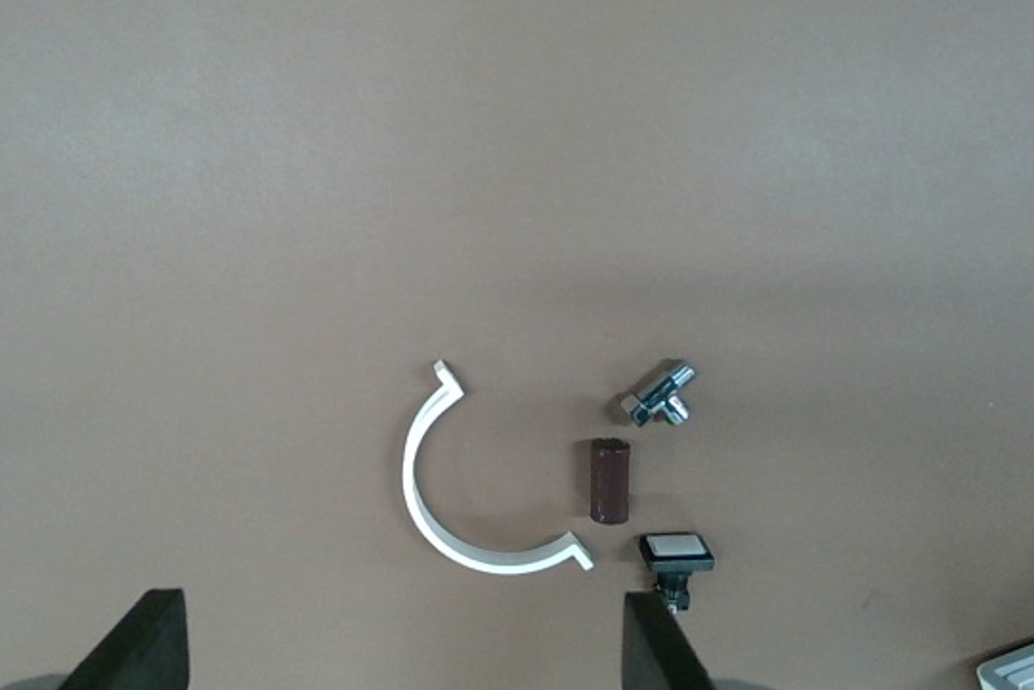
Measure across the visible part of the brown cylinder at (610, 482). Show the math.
Real span ≈ 6.6 cm
Opposite edges: (610, 438), (610, 524)
Apparent span = 524 − 438 = 86 px
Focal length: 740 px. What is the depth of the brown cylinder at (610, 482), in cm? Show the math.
Depth = focal length × real span / apparent span = 740 × 6.6 / 86 = 56.8 cm
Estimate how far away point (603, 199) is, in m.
0.54
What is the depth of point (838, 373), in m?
0.57
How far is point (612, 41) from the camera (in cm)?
52.0
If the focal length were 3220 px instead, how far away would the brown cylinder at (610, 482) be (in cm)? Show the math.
Depth = focal length × real span / apparent span = 3220 × 6.6 / 86 = 247.1 cm
